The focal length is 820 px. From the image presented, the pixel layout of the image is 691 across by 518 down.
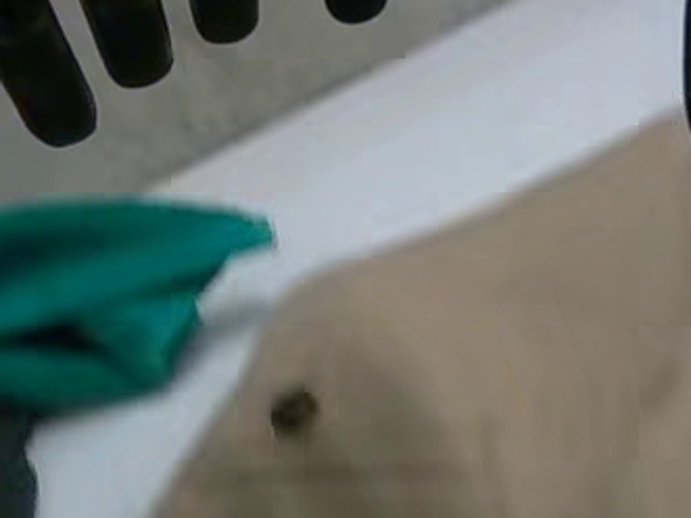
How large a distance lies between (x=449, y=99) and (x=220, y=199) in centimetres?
20.8

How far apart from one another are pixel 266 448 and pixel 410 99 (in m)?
0.467

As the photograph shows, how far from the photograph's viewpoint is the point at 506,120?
1.927 ft

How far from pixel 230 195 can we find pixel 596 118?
300 millimetres

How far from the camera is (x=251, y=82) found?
73.1cm

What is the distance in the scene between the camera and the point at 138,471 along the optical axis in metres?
0.358

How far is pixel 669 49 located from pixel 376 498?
1.467 ft

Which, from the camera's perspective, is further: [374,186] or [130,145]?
[130,145]

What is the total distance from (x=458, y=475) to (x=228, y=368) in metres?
0.163

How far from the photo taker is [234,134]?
2.411 feet

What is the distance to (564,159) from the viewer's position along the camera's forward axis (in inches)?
19.04

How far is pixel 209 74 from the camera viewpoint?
0.713 m

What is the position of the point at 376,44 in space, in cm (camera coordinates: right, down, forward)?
(3.0, -20.0, 78.0)

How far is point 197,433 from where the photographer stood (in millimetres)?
368

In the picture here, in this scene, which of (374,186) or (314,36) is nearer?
(374,186)

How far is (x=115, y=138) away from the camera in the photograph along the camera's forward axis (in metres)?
0.688

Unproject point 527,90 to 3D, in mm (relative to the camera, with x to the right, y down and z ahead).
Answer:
(139, -128, 628)

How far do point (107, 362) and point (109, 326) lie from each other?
0.061 feet

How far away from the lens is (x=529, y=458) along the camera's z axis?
10.99 inches

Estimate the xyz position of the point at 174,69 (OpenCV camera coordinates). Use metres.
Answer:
(-0.142, -0.157, 0.698)
